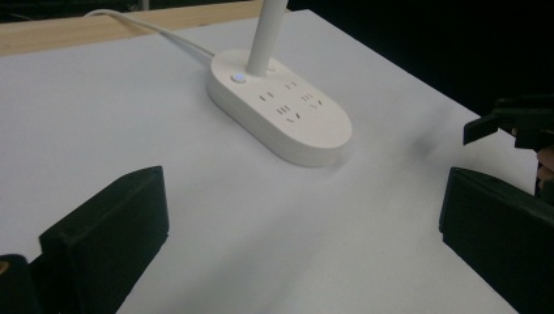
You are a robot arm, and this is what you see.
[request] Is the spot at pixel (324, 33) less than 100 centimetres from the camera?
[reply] Yes.
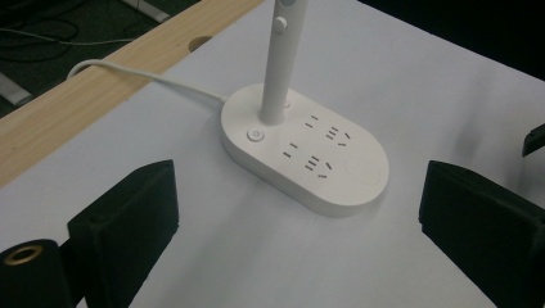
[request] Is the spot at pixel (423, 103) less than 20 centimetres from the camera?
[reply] No.
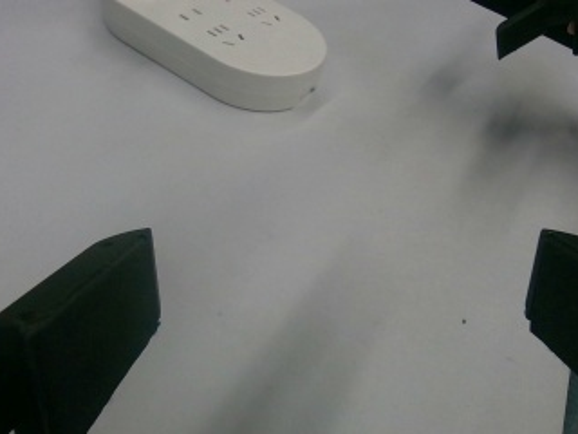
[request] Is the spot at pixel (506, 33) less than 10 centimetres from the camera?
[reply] No.
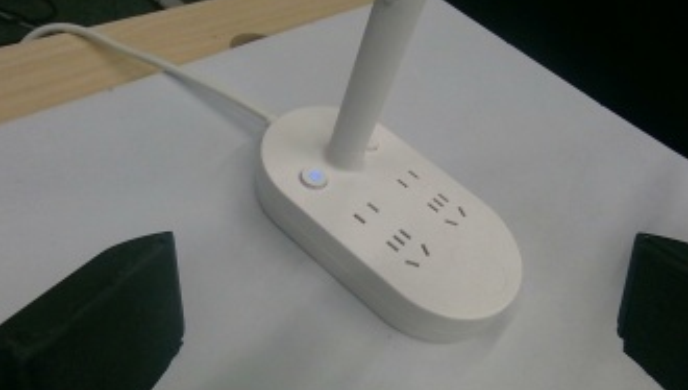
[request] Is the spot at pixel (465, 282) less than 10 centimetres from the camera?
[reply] No.
